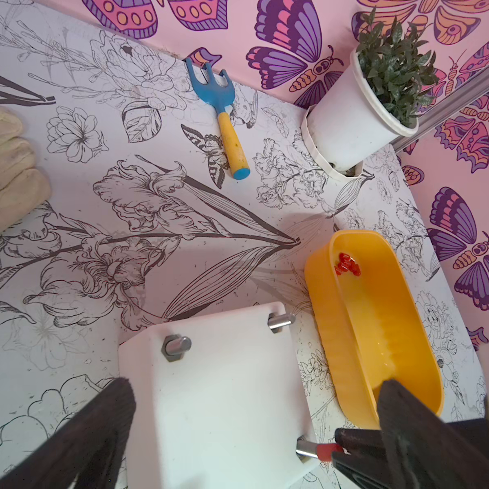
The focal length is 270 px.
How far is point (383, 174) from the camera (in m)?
0.679
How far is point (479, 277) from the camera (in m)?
0.660
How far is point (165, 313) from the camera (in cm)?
27.6
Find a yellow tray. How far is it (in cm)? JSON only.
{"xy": [370, 327], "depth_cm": 44.4}
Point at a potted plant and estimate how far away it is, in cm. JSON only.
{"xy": [364, 113], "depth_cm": 43.7}
